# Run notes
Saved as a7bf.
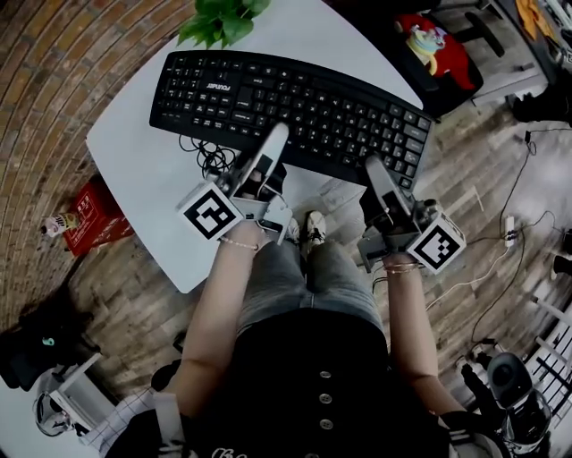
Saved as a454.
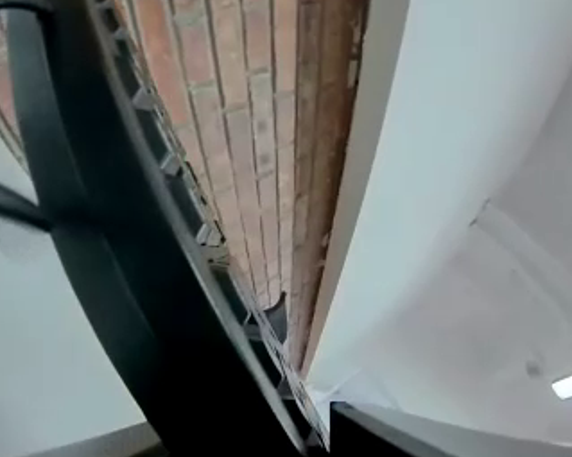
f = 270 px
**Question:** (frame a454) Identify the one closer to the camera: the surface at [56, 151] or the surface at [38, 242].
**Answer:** the surface at [56, 151]

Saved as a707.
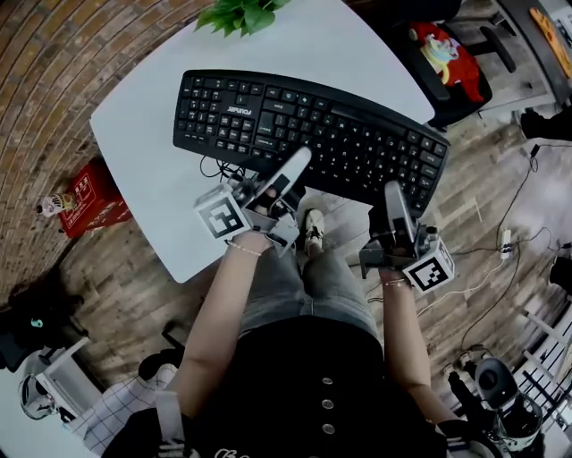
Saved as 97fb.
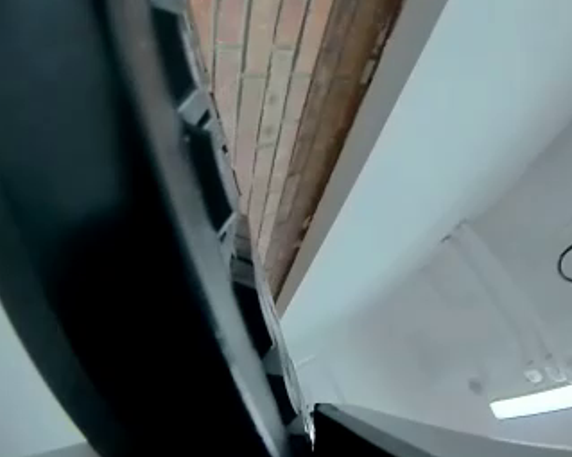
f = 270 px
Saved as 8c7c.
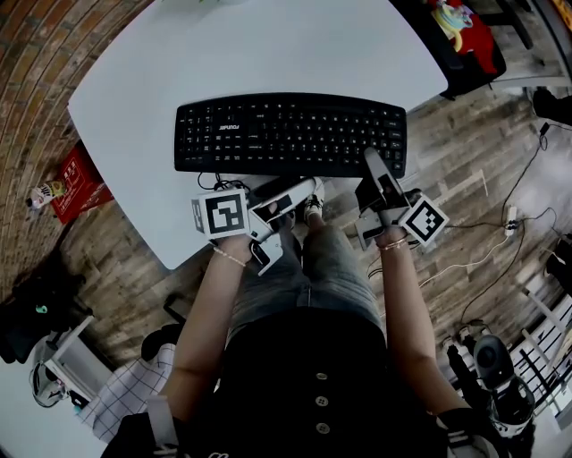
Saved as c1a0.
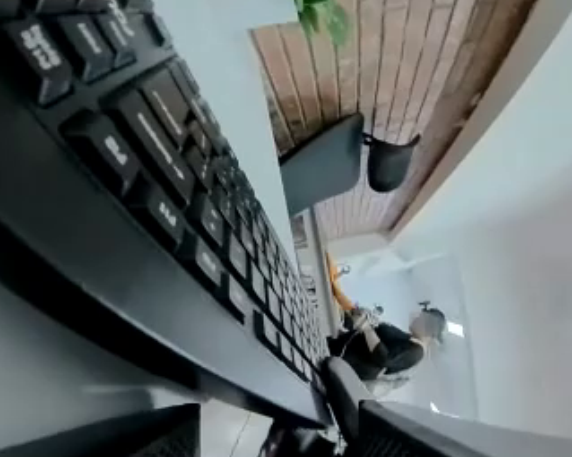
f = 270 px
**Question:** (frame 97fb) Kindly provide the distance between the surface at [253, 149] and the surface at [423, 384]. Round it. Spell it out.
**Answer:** three hundred thirty-five centimetres

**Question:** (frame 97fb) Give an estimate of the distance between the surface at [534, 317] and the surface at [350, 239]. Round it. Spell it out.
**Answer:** one hundred fifty centimetres

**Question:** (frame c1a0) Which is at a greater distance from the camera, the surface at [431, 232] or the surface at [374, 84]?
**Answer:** the surface at [431, 232]

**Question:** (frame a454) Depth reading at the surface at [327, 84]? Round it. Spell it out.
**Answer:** sixty-one centimetres

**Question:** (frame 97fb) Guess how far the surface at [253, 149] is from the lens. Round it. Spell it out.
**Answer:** seventy centimetres

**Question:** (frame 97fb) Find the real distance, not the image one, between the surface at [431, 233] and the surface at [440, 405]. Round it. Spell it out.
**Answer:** two hundred thirty-eight centimetres

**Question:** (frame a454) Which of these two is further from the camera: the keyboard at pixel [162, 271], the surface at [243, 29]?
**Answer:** the surface at [243, 29]

